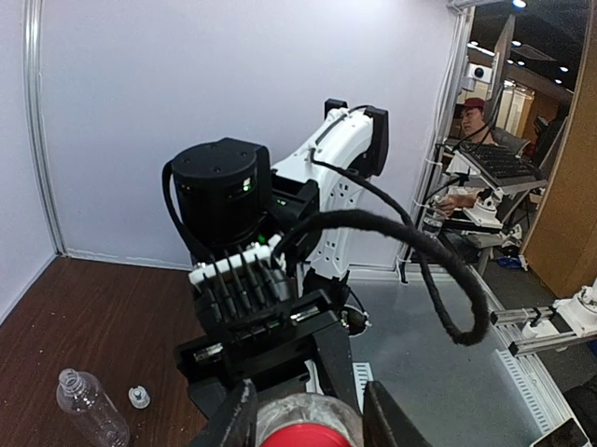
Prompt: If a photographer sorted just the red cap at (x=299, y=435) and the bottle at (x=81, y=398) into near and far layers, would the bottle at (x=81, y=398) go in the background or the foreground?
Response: the background

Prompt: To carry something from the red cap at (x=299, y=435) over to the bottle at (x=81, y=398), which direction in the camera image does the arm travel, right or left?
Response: left

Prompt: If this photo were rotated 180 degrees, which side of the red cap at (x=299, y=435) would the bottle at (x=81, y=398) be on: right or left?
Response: right

